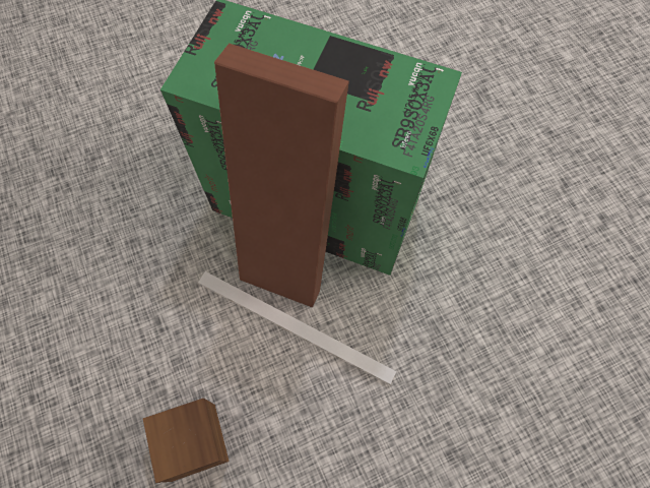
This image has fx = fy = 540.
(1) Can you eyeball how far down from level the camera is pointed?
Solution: About 67°
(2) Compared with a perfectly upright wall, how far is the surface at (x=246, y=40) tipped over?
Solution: About 90°
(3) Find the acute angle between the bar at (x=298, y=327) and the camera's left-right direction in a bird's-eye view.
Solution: About 28°
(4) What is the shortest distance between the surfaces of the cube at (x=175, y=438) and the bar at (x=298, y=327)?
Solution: About 5.6 centimetres
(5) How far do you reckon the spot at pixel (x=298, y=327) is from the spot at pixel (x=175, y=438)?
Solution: About 9.1 centimetres
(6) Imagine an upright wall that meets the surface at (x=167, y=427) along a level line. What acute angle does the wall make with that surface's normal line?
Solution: About 0°
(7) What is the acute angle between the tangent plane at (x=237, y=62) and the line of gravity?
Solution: About 79°
